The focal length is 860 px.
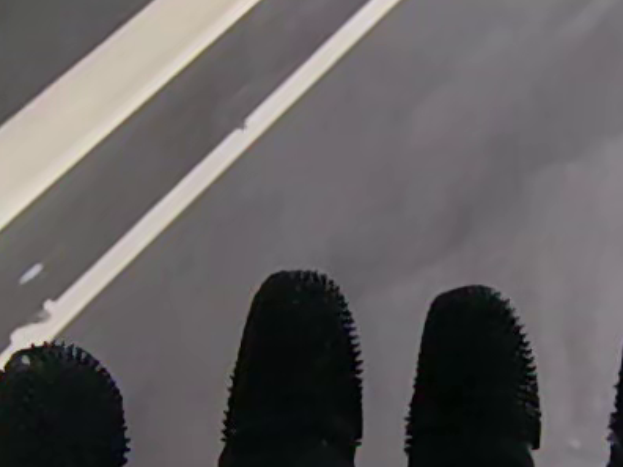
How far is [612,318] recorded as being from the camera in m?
0.65

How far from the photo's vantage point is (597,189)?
66.3 cm

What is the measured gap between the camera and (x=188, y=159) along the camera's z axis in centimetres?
54.3

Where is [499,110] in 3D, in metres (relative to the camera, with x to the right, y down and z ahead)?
(0.142, -0.091, 0.637)

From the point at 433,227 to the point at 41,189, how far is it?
0.25 meters

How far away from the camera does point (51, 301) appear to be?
502 millimetres

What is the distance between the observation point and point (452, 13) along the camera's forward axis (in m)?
0.63

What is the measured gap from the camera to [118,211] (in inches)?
20.59

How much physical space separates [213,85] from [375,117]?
0.366 feet

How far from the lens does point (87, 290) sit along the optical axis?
0.51 m

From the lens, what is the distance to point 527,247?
0.63 m

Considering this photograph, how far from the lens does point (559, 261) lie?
25.15 inches

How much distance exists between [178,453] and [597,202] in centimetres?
37.0

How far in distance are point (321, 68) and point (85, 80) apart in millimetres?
149

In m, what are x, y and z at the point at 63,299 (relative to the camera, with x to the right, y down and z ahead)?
(-0.134, 0.038, 0.505)

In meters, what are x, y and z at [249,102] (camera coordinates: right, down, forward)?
(-0.036, -0.081, 0.564)
